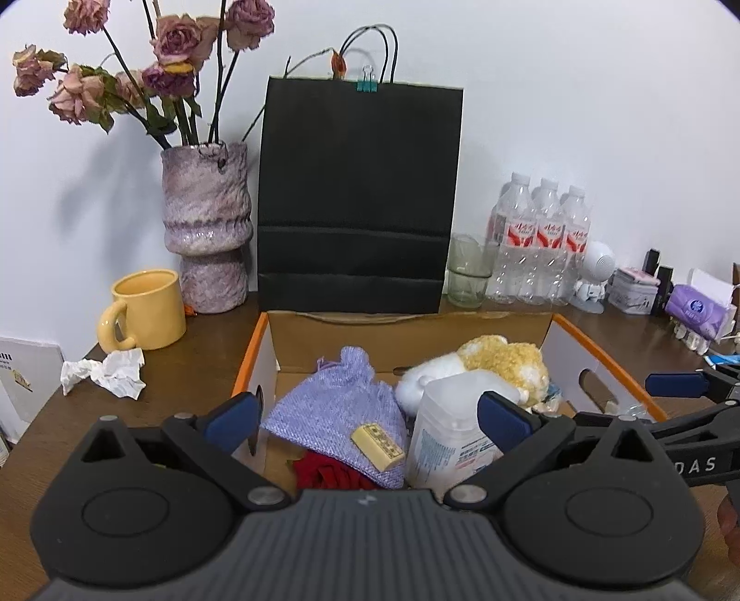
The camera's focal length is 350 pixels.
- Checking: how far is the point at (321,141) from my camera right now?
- About 395 mm.
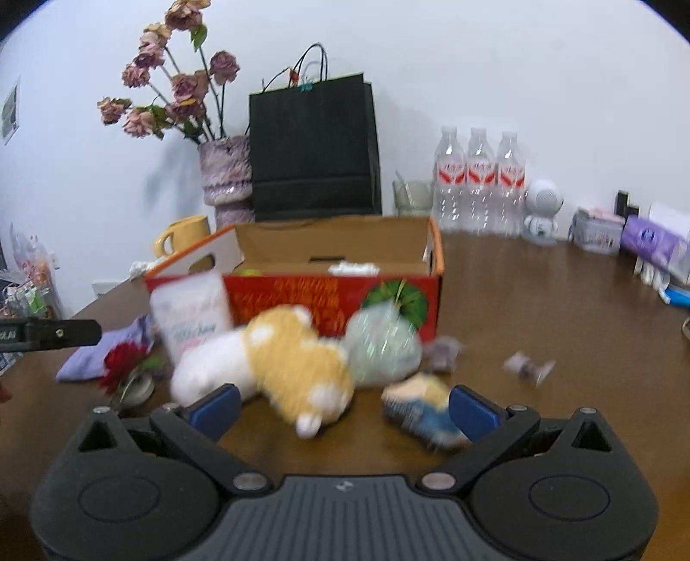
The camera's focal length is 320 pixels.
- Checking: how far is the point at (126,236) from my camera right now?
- About 923 mm.
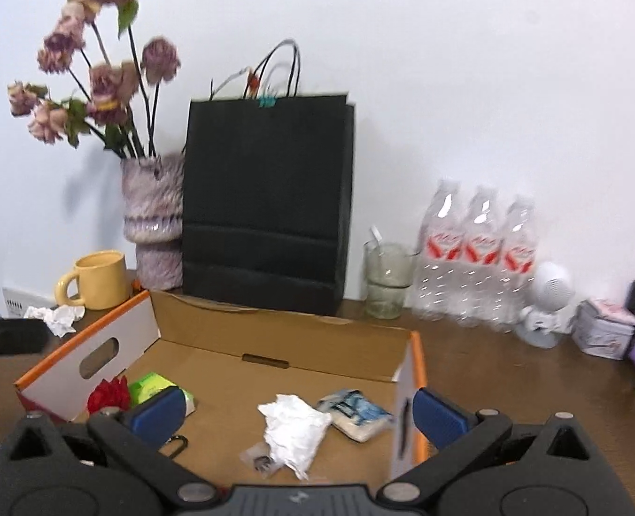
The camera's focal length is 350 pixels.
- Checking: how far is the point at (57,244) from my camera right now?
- About 777 mm.
